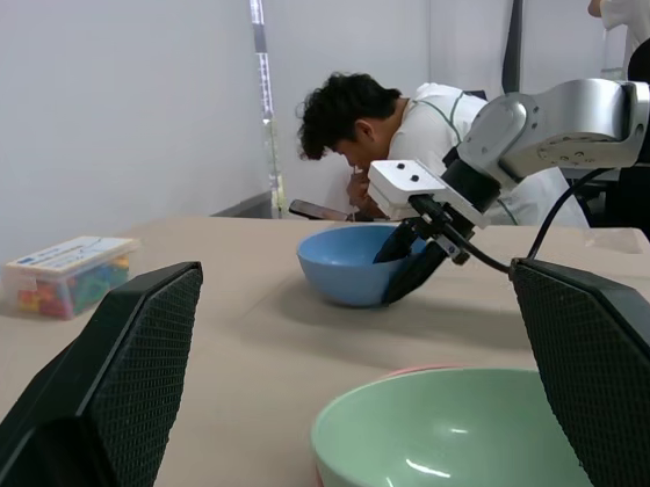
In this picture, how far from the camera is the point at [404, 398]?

9.9 inches.

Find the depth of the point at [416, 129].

37.6 inches.

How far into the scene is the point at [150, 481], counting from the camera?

2.8 inches.

